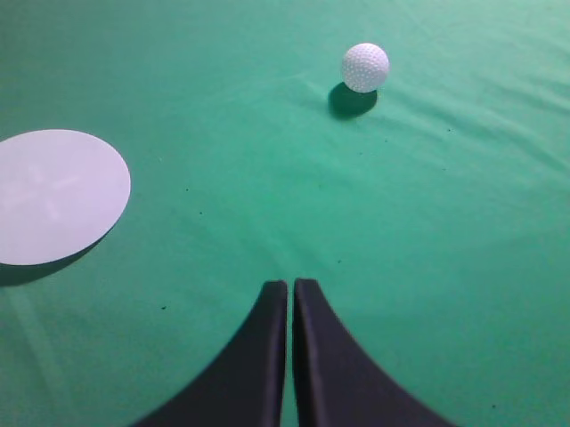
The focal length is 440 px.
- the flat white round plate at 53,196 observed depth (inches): 12.7
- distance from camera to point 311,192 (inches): 13.0
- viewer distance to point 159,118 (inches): 14.8
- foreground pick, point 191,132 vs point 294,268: point 294,268
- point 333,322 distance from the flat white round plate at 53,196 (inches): 11.5
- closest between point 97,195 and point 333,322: point 333,322
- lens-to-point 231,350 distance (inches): 3.2
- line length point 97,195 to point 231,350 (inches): 10.9
